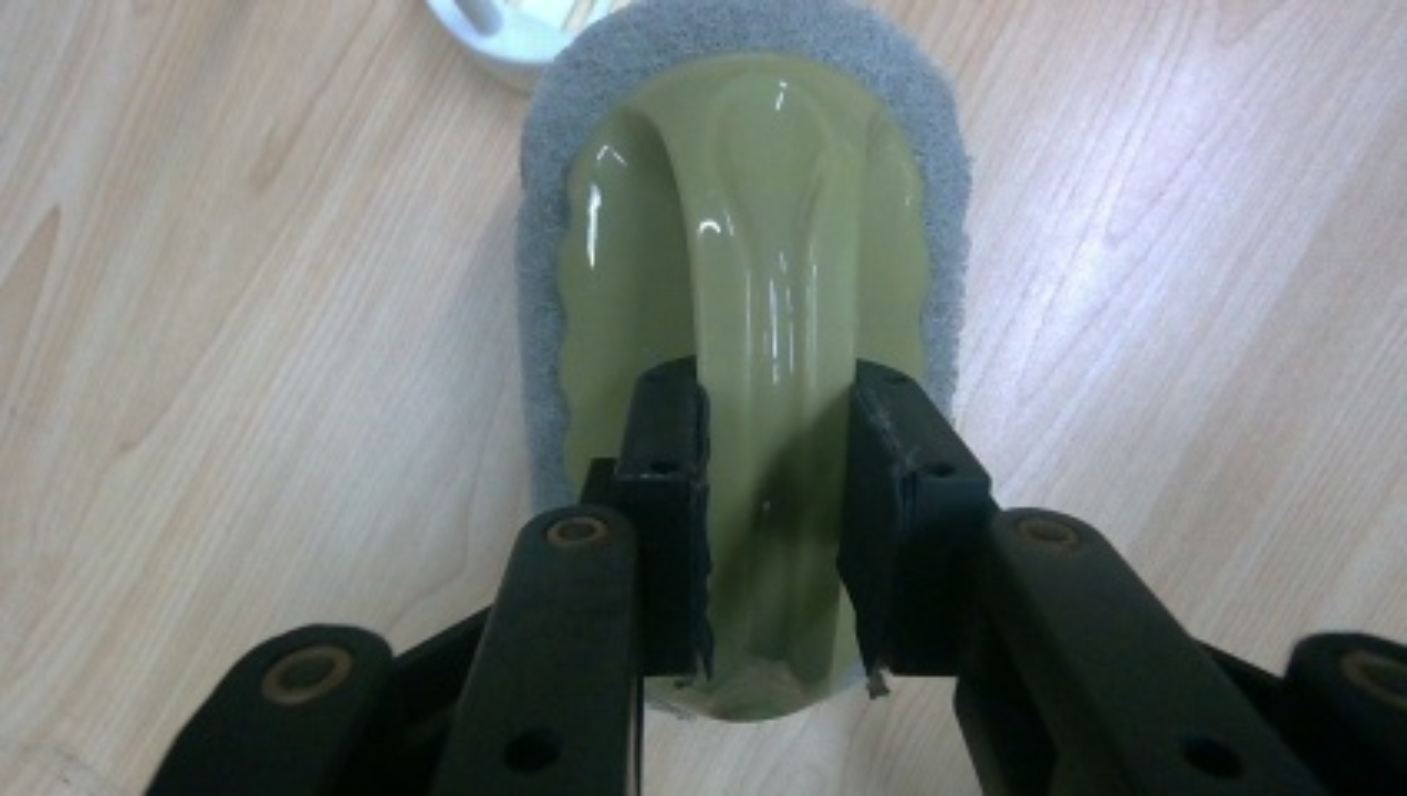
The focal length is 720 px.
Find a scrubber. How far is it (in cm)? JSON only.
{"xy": [744, 160], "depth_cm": 9.4}
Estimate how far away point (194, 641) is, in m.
0.225
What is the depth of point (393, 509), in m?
0.218
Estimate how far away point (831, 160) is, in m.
0.096
